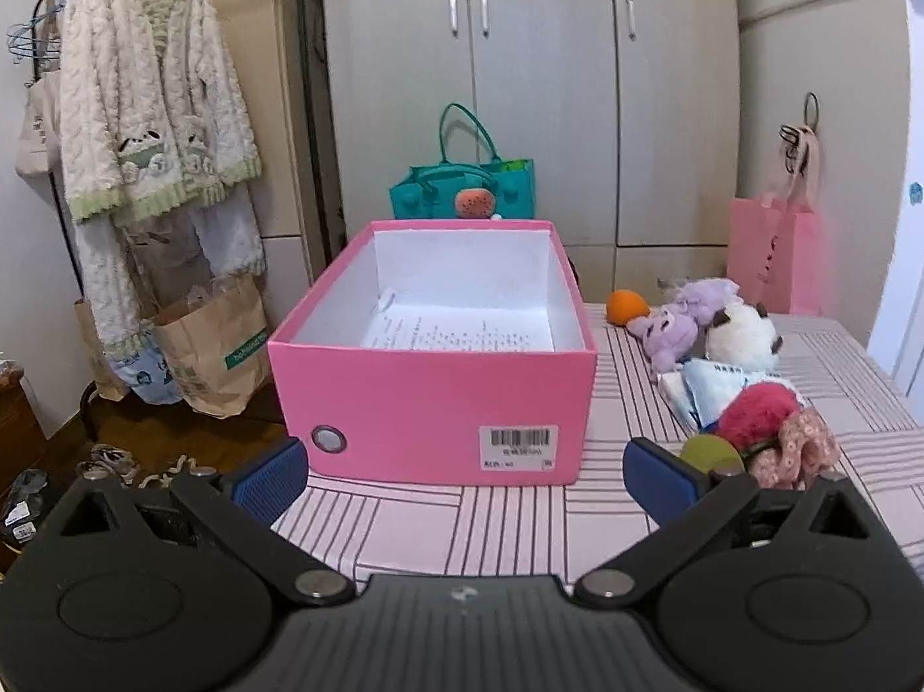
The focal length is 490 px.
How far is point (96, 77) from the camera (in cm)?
70.7
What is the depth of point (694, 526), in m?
0.073
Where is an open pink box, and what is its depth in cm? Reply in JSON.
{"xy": [436, 394], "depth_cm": 29.5}
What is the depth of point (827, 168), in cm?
72.2
